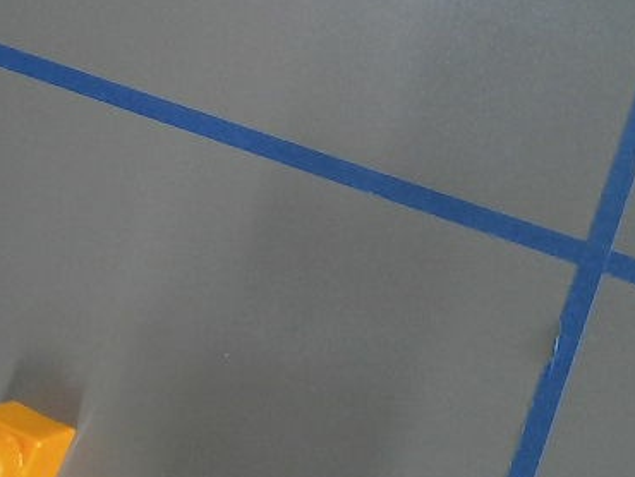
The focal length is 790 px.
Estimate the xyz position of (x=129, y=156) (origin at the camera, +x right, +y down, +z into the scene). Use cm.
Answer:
(-8.2, -3.6, 34.5)

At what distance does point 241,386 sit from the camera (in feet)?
1.085

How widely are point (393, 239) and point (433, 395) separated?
0.066 m

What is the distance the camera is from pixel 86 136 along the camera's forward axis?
347 mm

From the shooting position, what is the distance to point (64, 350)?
1.106 feet

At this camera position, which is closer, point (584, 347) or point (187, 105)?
point (584, 347)

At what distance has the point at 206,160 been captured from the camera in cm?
34.2

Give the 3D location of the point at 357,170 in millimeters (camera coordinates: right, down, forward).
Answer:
(17, -29, 338)

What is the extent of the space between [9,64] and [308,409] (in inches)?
7.98

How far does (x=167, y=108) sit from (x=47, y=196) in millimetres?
65

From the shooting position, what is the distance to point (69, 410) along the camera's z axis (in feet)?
1.096

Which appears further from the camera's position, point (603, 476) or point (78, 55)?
point (78, 55)

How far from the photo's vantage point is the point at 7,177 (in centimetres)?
34.7

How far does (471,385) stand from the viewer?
325 mm

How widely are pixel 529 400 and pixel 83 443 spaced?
0.607 feet

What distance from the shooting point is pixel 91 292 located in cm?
33.9

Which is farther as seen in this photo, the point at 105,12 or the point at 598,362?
the point at 105,12

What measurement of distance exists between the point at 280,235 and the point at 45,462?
0.430ft

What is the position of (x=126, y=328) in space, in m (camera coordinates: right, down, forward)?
(-0.082, 0.038, 0.336)

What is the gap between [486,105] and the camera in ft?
1.105
